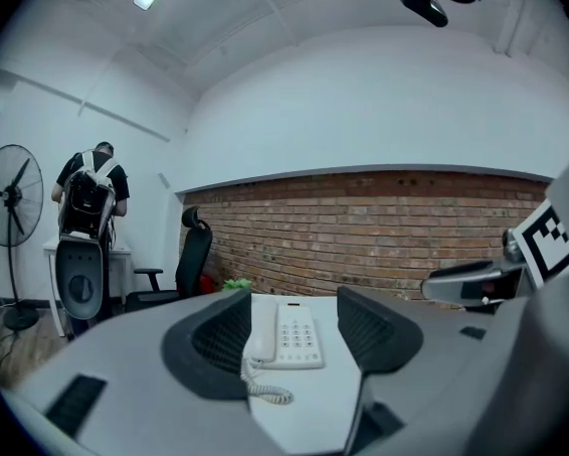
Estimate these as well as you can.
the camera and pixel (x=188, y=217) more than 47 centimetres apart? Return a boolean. true
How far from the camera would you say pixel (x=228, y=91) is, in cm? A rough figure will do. ~139 centimetres
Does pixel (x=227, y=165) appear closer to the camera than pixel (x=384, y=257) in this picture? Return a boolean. false
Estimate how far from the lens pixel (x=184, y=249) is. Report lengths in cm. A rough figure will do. ~119 centimetres
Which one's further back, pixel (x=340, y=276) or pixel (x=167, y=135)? pixel (x=167, y=135)
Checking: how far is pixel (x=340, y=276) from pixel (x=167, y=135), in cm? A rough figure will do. ~254 centimetres
